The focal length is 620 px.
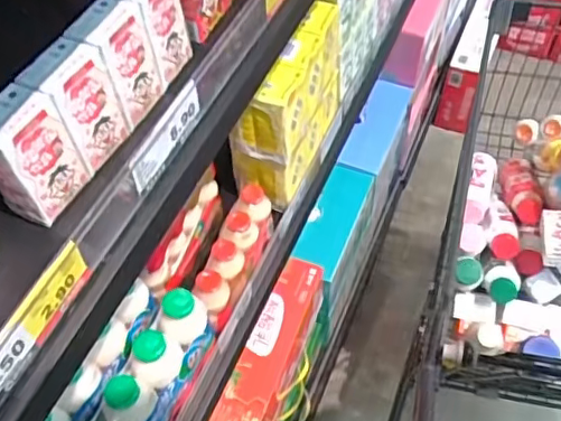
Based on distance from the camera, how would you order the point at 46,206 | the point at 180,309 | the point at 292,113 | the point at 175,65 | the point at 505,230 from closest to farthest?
the point at 46,206, the point at 175,65, the point at 180,309, the point at 292,113, the point at 505,230

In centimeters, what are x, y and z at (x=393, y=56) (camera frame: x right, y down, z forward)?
(23.2, -31.5, 127.1)

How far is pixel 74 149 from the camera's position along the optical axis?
0.439 m

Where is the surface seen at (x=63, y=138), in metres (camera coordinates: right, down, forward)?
(-0.145, -0.048, 0.424)

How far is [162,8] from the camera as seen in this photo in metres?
0.483

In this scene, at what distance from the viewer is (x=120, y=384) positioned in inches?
23.52

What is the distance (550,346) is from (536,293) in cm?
20.9

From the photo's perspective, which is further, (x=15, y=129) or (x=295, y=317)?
(x=295, y=317)

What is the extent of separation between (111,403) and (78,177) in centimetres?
25.1

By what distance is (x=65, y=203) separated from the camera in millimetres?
445

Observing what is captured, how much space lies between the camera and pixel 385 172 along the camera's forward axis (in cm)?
147.2

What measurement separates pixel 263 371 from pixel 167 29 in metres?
0.618

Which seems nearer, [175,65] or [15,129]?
[15,129]

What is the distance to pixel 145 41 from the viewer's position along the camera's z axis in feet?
1.549

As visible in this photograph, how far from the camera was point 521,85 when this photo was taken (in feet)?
3.709

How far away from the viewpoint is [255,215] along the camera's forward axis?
77.3 cm

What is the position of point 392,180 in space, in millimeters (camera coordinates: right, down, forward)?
(272, -72, 1499)

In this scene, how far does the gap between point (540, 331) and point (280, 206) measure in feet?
1.505

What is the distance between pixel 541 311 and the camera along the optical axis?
944 mm

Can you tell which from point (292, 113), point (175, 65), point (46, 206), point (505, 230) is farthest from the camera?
point (505, 230)

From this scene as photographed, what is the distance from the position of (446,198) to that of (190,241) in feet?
3.474

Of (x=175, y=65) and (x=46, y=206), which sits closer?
(x=46, y=206)

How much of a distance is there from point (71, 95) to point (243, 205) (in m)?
0.367
